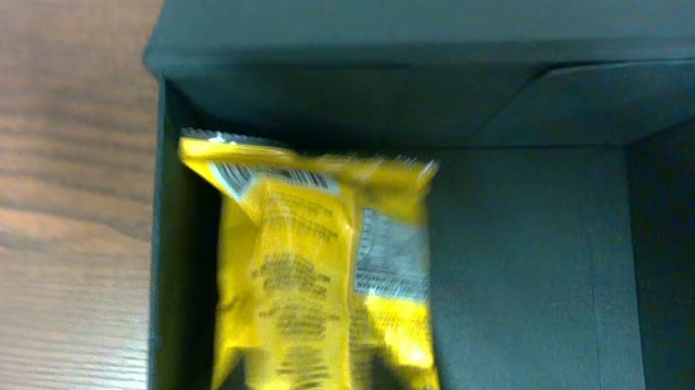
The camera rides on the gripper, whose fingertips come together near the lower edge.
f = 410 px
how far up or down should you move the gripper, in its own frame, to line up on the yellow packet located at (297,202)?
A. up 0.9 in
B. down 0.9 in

A

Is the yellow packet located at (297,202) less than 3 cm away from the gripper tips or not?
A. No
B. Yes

A

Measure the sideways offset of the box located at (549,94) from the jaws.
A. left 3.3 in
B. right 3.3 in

B

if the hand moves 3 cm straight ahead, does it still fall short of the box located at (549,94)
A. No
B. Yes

B

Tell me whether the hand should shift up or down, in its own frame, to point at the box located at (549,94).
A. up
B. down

A

